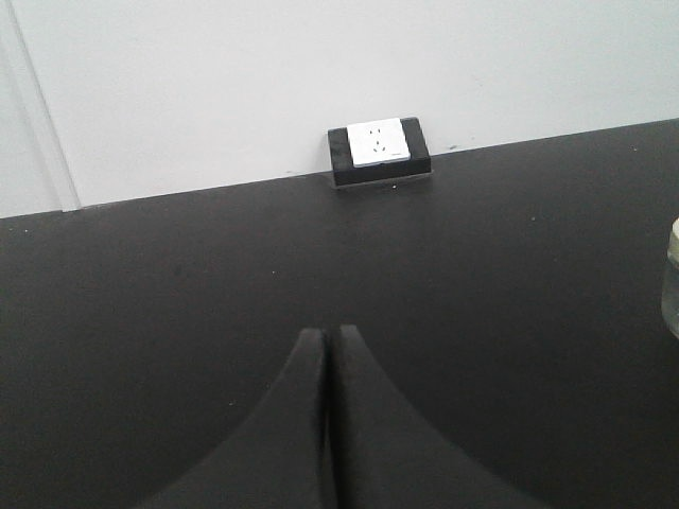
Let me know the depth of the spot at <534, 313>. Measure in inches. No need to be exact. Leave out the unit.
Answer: 17
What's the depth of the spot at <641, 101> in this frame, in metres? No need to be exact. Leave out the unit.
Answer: 0.86
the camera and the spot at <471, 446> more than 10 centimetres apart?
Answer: Yes
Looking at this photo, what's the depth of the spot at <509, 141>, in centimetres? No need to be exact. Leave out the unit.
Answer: 88
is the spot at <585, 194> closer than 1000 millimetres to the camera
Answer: Yes
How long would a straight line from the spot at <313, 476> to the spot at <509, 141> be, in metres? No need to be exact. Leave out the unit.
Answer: 0.88
